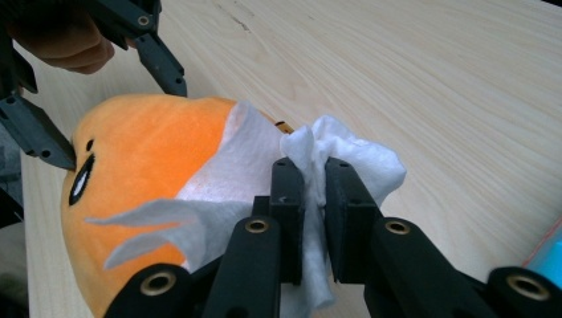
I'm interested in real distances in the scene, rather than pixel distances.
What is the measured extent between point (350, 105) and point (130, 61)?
0.843ft

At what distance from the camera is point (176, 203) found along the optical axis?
0.091m

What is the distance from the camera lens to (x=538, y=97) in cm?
25.8

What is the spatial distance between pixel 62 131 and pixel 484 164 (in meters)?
0.362

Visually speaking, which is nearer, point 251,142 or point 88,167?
point 251,142

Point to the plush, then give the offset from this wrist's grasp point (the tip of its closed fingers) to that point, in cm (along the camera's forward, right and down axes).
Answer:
(145, 153), offset (1.4, -6.9, -0.9)

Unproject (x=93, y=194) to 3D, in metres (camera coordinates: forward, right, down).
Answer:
(0.122, -0.080, 0.015)

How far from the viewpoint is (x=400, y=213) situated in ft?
0.644

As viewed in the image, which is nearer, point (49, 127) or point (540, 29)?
point (49, 127)

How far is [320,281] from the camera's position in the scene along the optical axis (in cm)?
8.0

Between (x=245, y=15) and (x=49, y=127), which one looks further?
(x=245, y=15)

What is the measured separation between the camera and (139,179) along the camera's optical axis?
0.122 m

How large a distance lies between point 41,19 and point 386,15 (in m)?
0.354

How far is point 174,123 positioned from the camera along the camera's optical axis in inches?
4.50

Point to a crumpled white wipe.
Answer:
[351,155]

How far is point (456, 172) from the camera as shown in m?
0.214

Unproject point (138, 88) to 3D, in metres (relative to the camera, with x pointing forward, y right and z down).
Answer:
(0.302, -0.150, -0.075)

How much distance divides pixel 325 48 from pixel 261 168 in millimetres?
260

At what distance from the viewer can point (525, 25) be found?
0.331 m
